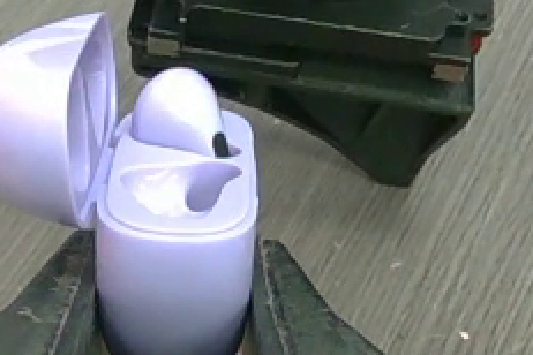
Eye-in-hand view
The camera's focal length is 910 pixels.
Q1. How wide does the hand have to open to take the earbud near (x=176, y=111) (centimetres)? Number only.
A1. 1.2

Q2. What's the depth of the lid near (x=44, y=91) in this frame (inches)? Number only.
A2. 4.4

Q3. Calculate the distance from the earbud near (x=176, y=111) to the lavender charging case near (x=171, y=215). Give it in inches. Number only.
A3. 0.9

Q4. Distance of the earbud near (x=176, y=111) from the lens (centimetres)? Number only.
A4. 12.9

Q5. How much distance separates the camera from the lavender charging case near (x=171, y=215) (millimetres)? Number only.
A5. 110

